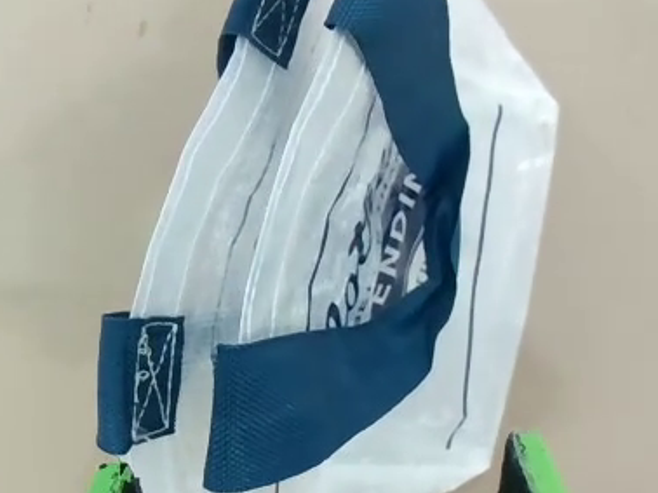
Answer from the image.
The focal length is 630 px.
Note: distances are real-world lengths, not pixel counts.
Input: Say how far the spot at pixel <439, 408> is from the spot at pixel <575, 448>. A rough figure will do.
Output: 91 millimeters
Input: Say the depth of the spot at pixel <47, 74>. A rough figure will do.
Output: 474 millimeters
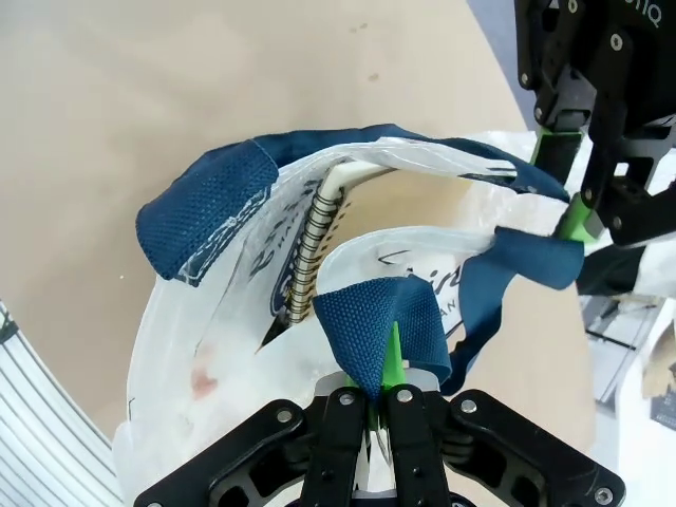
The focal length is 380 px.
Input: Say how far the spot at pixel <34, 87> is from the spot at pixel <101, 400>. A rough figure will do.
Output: 283 millimeters
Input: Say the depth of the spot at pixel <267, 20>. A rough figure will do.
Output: 323 millimeters
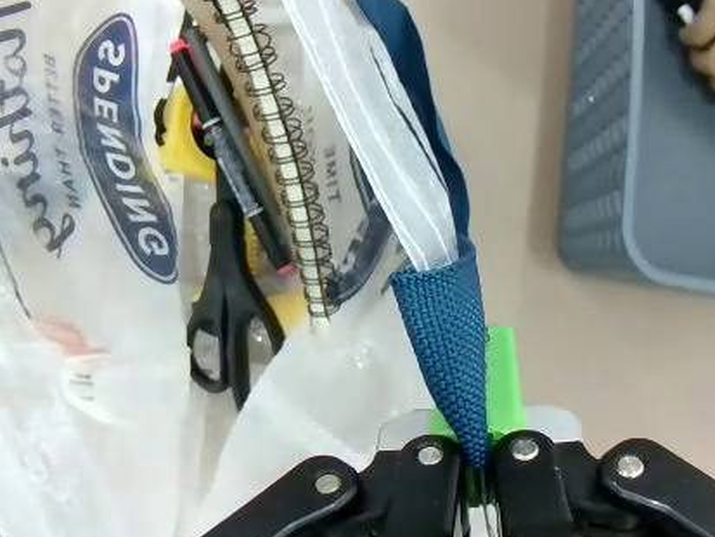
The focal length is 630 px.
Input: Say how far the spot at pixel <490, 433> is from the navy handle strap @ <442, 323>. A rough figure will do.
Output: 23 millimeters
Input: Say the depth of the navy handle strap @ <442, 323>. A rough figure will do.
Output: 113 millimeters
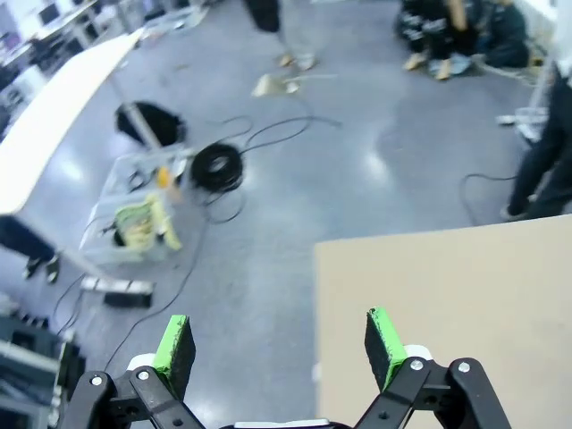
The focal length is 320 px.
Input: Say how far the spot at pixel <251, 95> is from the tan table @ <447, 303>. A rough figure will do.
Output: 2419 millimeters
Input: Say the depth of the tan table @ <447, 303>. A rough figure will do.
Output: 412 millimeters
